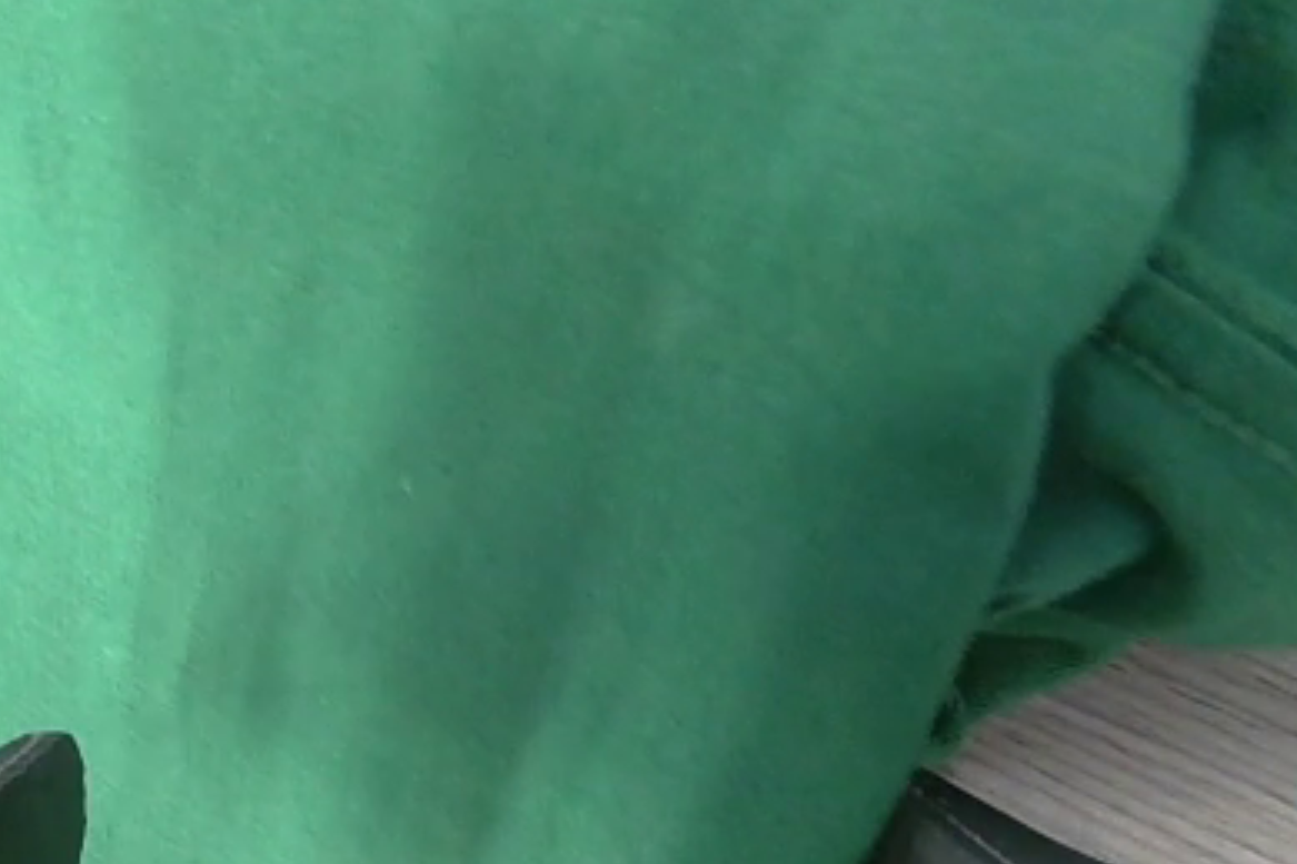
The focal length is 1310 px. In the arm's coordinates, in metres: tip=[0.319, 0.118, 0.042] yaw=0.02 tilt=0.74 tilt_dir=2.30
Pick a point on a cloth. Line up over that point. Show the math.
Cloth: pixel (501, 341)
Spot straight below the gripper: (487, 737)
Offset right in the picture ~ -0.001 m
Offset up in the picture ~ 0.046 m
Picture right, in the arm's axes = (cos(yaw), sin(yaw)) = (cos(0.02), sin(0.02)) = (1.000, 0.020)
Picture up, in the arm's axes = (-sin(yaw), cos(yaw)) = (-0.020, 1.000)
Move = offset right * picture right + offset up * picture up = -0.001 * (1.000, 0.020) + 0.046 * (-0.020, 1.000) = (-0.002, 0.046) m
New position = tip + move = (0.319, 0.118) + (-0.002, 0.046) = (0.317, 0.164) m
Length of the move = sqrt((-0.002)**2 + 0.046**2) = 0.046 m
Lined up to begin with (within 0.02 m)? 0.046 >= 0.02, so no
